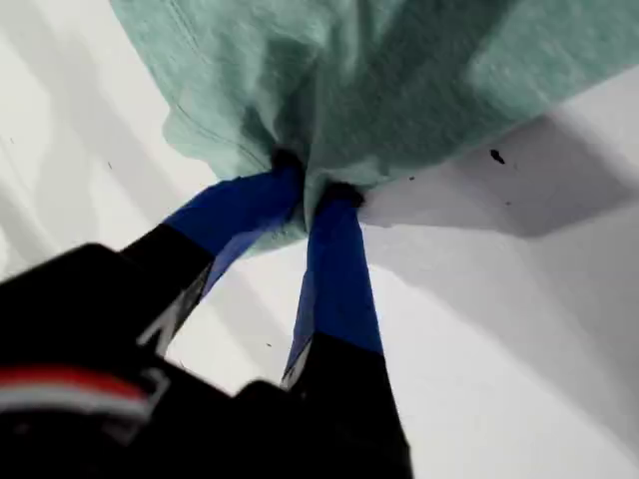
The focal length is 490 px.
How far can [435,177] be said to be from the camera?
0.492ft
